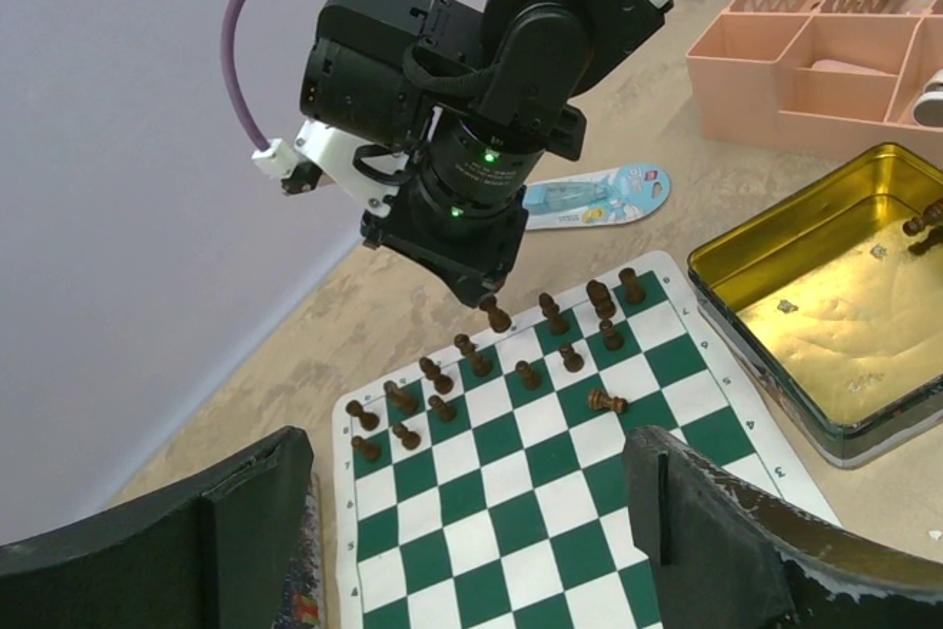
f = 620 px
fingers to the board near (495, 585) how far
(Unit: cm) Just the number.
30.1
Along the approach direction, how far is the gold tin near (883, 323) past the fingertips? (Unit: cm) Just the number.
20.2
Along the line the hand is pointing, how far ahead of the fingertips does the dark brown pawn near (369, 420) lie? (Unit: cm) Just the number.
22.7
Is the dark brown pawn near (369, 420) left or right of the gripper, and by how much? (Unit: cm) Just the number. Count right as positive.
-11.2
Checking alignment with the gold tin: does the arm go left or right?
right
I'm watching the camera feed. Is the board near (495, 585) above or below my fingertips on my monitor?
below
